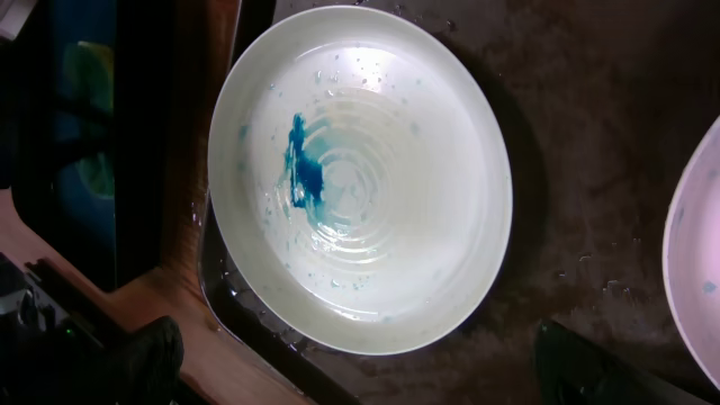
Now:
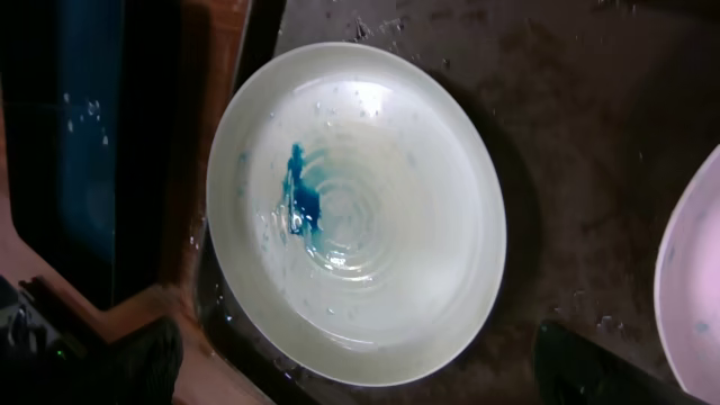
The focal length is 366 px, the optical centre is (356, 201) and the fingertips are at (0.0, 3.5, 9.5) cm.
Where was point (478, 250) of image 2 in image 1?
[483, 221]
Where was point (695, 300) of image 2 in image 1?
[704, 261]
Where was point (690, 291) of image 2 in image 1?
[698, 252]
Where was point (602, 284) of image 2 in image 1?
[609, 248]
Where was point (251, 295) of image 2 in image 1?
[255, 269]
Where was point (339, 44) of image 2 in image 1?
[339, 7]
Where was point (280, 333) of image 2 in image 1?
[286, 306]
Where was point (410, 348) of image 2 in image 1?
[414, 318]
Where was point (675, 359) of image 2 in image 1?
[686, 330]
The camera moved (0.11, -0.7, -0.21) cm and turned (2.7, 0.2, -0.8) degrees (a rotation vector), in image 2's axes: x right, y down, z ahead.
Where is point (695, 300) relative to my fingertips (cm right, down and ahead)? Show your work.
In image 1: (704, 261)
Lens distortion: small, but the shift is too small to rely on once the turn is undone
Depth by eye ≈ 13.5 cm
Right of the camera ≈ 12.7 cm
Down from the camera ≈ 3.7 cm
From the fingertips = (right, down, depth) - fingertips = (12.7, 3.7, 13.5) - (0.0, 3.5, 9.5) = (12.7, 0.2, 4.0) cm
Would the fingertips close on that exact spot? no
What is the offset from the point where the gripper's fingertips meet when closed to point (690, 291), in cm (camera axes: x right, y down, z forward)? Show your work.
In image 1: (698, 252)
Lens distortion: small
With the camera's turn undone = (698, 252) rotated by (-2.7, -0.2, 0.8) degrees = (697, 274)
Shift in y = 274 - 291 = -17 px
Pixels from centre = 274 - 201 = 73 px
Depth = (focal length * move down - pixels from centre * move ahead) / shift = (366 * (-0.7) - 73 * (-0.21)) / (-17) = (-256.2 - (-15.33)) / (-17) = -240.87 / (-17) = 14.2 cm
Right of the camera ≈ 13.1 cm
Down from the camera ≈ 3.6 cm
From the fingertips = (right, down, depth) - fingertips = (13.1, 3.6, 14.2) - (0.0, 3.5, 9.5) = (13.1, 0.1, 4.7) cm
Would the fingertips close on that exact spot? no
